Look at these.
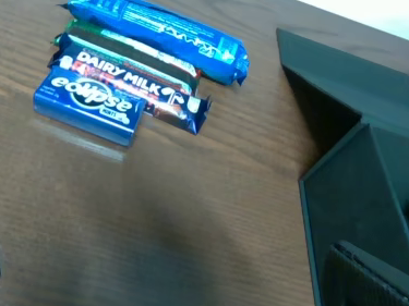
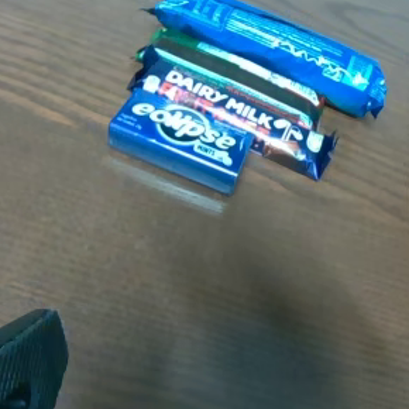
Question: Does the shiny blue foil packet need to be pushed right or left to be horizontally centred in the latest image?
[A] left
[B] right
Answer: [A] left

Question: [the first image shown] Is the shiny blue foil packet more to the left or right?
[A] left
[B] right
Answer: [A] left

